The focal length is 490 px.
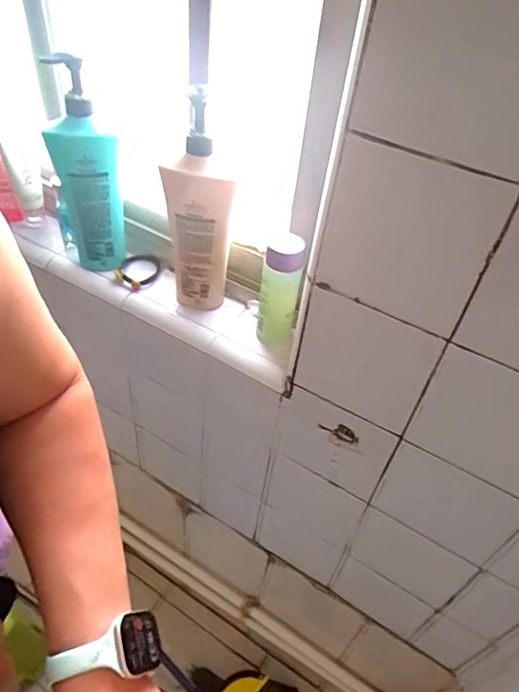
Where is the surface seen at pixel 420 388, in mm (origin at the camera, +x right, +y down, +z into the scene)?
(166, 44, 507)

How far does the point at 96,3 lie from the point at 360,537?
781mm

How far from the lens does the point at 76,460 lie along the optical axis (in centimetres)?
35.8

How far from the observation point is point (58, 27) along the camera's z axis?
2.064 ft

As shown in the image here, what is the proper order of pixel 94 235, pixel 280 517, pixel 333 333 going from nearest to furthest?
pixel 333 333
pixel 94 235
pixel 280 517

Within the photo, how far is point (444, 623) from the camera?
2.360 ft

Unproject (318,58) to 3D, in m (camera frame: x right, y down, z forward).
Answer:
(0.057, -0.276, 0.471)

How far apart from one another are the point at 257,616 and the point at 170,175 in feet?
3.019

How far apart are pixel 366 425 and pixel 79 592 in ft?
1.165

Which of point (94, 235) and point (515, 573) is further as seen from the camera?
point (94, 235)

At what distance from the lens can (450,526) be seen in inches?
23.54

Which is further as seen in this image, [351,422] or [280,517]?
[280,517]

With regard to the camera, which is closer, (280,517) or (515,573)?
(515,573)

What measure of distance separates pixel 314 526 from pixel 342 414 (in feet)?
0.891

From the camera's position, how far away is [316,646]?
1.008 metres

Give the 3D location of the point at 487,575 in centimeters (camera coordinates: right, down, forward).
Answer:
(28.4, 28.6, 61.2)

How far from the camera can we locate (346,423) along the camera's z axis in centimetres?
59.1

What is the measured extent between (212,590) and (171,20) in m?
1.055

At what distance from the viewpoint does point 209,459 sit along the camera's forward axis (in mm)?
821

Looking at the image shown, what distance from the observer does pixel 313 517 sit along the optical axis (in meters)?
0.754

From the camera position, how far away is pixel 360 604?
0.820 m

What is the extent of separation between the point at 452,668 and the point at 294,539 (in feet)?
1.026

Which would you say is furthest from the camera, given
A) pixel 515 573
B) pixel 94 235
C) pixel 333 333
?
pixel 94 235
